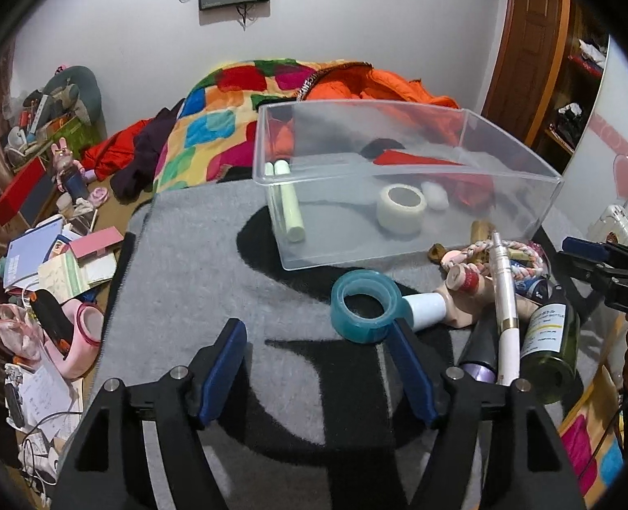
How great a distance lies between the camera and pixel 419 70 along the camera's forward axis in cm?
144.1

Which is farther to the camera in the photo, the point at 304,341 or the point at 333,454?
the point at 304,341

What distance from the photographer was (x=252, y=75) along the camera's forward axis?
619 millimetres

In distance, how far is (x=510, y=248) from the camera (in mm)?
150

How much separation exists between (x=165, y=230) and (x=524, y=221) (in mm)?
330

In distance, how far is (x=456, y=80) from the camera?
152.2cm

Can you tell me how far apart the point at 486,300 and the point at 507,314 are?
29 mm

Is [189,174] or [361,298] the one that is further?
[189,174]

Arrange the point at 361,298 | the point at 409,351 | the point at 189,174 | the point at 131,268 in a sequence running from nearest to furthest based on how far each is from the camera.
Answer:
the point at 409,351 → the point at 361,298 → the point at 131,268 → the point at 189,174

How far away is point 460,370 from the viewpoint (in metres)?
0.070

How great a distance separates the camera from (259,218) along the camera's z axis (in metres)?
0.205

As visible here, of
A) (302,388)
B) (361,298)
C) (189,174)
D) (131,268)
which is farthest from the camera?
(189,174)

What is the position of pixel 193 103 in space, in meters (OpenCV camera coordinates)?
(-0.340, -0.428, 0.557)

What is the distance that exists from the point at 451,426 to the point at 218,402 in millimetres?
73

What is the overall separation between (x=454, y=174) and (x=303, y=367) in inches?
5.38

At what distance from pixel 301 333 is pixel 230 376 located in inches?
2.17

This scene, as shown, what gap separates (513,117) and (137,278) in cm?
245.2

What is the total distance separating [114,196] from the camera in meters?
0.651

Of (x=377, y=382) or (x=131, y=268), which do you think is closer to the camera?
(x=377, y=382)

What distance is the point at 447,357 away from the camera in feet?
0.398

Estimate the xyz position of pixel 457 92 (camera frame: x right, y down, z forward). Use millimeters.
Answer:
(1259, -1452, 1620)

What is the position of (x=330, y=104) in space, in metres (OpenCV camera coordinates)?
(0.016, -0.155, 0.225)

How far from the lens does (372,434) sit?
0.315 ft
